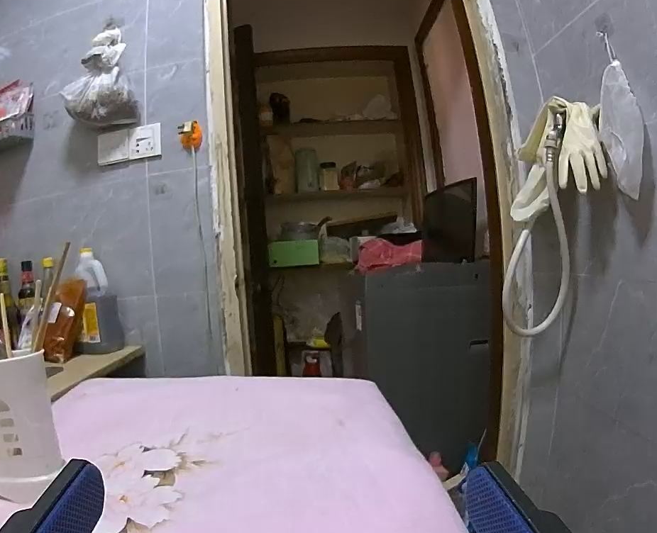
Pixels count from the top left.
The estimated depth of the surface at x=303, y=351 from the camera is 212 centimetres.
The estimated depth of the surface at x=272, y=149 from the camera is 228 centimetres.
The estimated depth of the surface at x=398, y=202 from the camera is 231 centimetres.
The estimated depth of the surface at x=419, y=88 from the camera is 217 centimetres.
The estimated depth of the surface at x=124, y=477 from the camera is 33 centimetres.
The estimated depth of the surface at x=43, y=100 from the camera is 96 centimetres.
